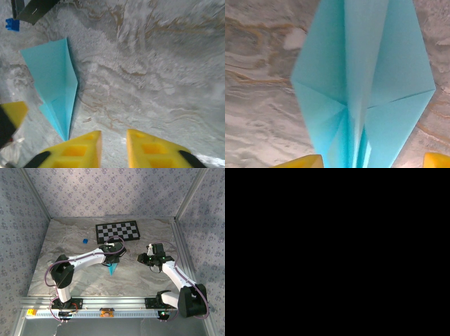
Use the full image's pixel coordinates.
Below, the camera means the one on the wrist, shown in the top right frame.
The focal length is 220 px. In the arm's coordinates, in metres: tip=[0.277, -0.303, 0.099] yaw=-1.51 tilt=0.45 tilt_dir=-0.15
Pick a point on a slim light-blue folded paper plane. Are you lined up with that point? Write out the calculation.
Slim light-blue folded paper plane: pixel (363, 70)
Spot straight below the gripper: (363, 133)
Gap right in the image ≈ 0.000 m
Gap up in the image ≈ 0.042 m
Image right, in the arm's axes = (cos(yaw), sin(yaw)) = (cos(-1.51), sin(-1.51)) = (0.061, -0.998)
Image up, in the arm's axes = (-sin(yaw), cos(yaw)) = (0.998, 0.061)
Move = gap right · image right + gap up · image up = 0.000 · (0.061, -0.998) + 0.042 · (0.998, 0.061) = (0.042, 0.003) m
New position = tip + move = (0.277, -0.303) + (0.042, 0.003) = (0.319, -0.300) m
Distance to move = √(0.042² + 0.003²) = 0.042 m
Lined up (within 0.02 m)? 0.042 ≥ 0.02, so no
